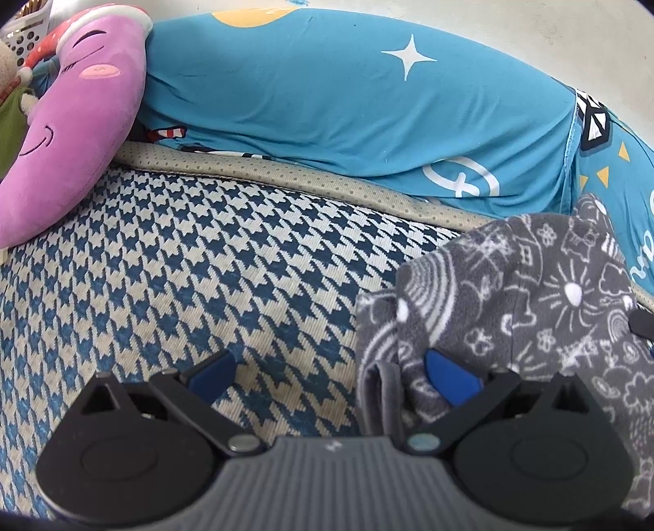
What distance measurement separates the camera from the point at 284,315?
0.179m

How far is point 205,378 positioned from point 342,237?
0.154 meters

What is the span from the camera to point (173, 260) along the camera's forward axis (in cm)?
19.7

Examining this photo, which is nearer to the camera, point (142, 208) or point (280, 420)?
point (280, 420)

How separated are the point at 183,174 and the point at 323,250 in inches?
6.95

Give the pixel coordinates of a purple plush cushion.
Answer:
[82, 123]

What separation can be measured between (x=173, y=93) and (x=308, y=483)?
39.0 centimetres

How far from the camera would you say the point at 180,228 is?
21.6 centimetres

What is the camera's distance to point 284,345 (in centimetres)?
16.7

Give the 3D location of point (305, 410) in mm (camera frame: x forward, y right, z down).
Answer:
(146, -14, 67)

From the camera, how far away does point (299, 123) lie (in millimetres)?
271

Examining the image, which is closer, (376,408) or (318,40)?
(376,408)

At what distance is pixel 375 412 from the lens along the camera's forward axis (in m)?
0.129

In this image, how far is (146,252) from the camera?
197 mm

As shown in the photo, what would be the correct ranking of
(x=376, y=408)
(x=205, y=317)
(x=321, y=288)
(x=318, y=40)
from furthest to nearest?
(x=318, y=40)
(x=321, y=288)
(x=205, y=317)
(x=376, y=408)

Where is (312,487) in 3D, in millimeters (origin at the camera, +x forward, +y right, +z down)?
(47, -4, 38)

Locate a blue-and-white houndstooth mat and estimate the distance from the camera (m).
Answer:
(184, 266), 0.195 m

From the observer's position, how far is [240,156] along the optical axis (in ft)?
0.925

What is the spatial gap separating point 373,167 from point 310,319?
16.6 centimetres

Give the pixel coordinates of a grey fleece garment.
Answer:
(511, 306)
